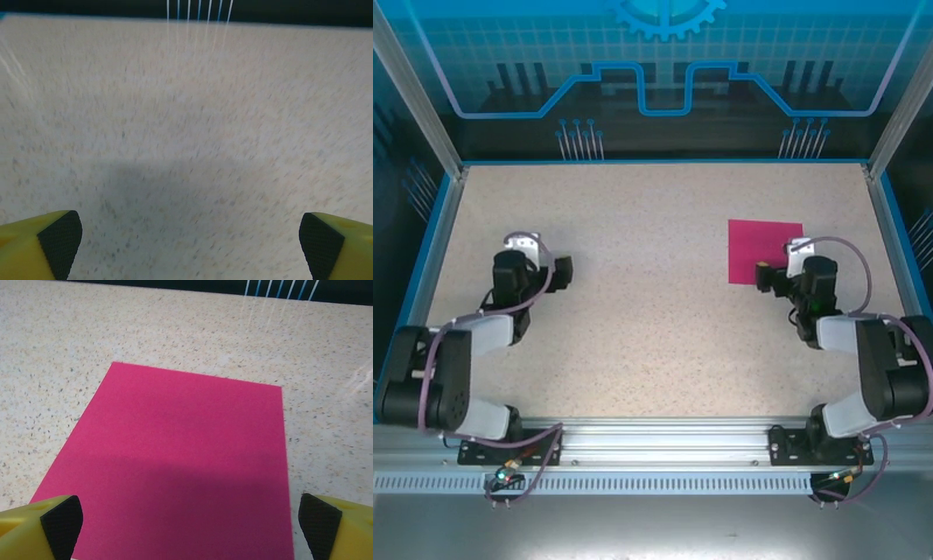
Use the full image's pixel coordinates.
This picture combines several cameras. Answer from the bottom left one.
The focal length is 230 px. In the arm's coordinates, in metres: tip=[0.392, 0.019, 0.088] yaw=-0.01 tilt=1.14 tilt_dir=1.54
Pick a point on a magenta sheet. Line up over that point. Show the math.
Magenta sheet: pixel (186, 455)
Spot straight below the gripper: (186, 545)
Error right in the image ~ 0.000 m
Error up in the image ~ 0.069 m
Image right, in the arm's axes = (cos(yaw), sin(yaw)) = (cos(-0.01), sin(-0.01)) = (1.000, -0.010)
Image up, in the arm's axes = (-sin(yaw), cos(yaw)) = (0.010, 1.000)
Move = error right * image right + error up * image up = 0.000 * (1.000, -0.010) + 0.069 * (0.010, 1.000) = (0.001, 0.069) m
Target = tip + move = (0.392, 0.019) + (0.001, 0.069) = (0.393, 0.088) m
Distance to move = sqrt(0.001**2 + 0.069**2) = 0.069 m
Lined up already (within 0.02 m)? 0.069 >= 0.02, so no
